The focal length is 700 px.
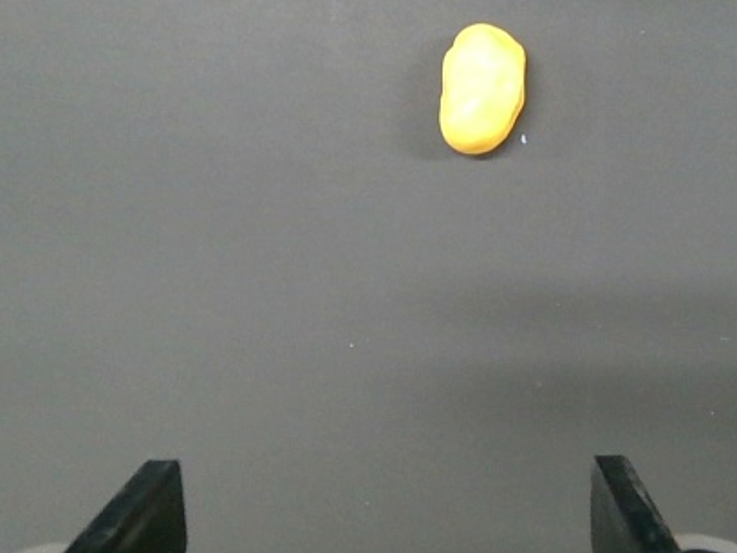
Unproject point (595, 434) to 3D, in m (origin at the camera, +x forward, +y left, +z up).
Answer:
(0.578, -0.190, -0.132)

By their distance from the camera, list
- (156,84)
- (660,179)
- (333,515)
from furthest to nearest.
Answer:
(333,515) → (156,84) → (660,179)

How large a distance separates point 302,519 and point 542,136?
38.6 cm

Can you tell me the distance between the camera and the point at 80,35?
564 millimetres

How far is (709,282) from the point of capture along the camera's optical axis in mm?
539

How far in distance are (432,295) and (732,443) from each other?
0.280m

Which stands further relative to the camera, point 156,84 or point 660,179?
point 156,84

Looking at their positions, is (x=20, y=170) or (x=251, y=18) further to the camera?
(x=20, y=170)

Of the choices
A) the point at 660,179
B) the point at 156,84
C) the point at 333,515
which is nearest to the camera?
the point at 660,179

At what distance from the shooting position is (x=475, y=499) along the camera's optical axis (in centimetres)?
60.3

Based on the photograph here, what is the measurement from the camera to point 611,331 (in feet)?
1.831

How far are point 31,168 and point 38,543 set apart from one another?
1.098ft

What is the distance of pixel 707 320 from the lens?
1.789 feet

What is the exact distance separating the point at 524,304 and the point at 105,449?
1.257 ft

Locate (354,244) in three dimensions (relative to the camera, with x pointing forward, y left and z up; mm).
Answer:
(571, 10, 26)

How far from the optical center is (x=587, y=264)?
55.0 cm

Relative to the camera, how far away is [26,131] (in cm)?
58.7

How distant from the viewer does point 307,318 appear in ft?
1.933

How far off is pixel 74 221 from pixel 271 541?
321 millimetres

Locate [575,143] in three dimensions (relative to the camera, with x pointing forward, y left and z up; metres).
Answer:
(0.532, -0.162, 0.104)

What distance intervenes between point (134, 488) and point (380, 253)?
435 millimetres

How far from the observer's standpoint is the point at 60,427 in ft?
2.097

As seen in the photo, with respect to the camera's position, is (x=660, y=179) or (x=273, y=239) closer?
(x=660, y=179)
